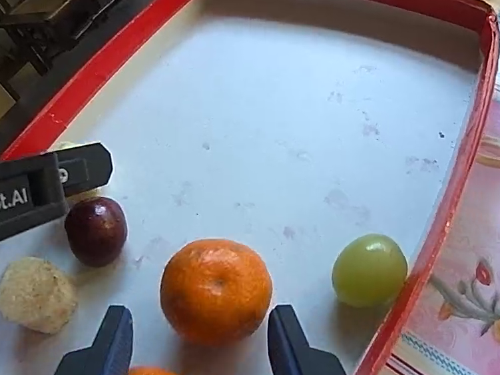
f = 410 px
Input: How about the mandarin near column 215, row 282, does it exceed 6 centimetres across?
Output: nope
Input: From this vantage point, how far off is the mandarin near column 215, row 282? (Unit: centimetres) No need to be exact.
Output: Maybe 12 centimetres.
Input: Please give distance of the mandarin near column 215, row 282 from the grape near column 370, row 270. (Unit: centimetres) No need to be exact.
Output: It's about 5 centimetres.
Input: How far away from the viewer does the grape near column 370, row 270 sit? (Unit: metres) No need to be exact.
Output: Estimated at 0.12 metres.
